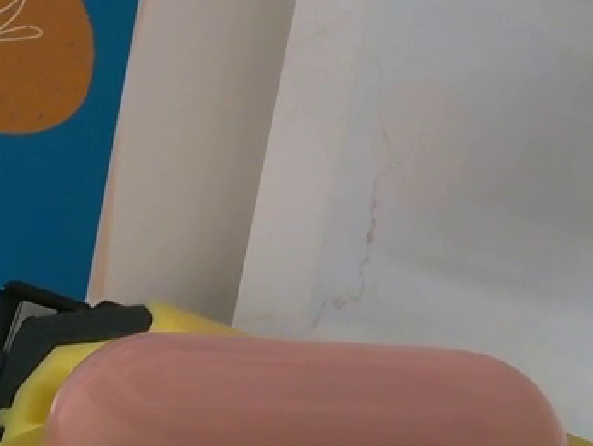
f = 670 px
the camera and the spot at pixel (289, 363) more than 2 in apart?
Yes
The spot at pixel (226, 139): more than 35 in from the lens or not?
No
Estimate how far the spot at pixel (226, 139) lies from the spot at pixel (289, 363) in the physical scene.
Roughly 24.8 in
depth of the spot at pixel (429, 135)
Roughly 16.7 in
